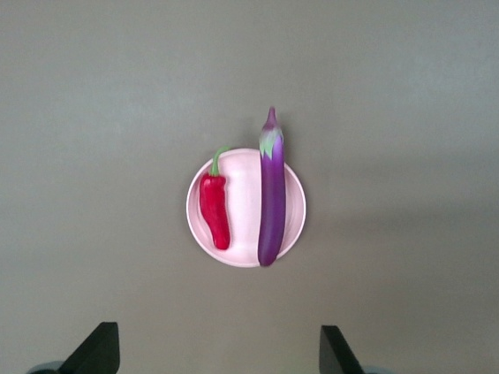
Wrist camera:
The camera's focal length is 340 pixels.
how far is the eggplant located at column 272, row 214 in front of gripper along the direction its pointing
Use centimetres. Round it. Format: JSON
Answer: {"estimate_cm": 37}
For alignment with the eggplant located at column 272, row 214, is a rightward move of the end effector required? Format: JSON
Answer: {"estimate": true}
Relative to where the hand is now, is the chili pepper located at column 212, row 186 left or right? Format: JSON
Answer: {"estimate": "left"}
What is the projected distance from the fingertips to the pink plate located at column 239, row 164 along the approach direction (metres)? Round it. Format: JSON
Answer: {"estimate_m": 0.42}
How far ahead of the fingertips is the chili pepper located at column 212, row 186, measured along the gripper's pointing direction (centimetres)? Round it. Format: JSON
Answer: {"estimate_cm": 39}
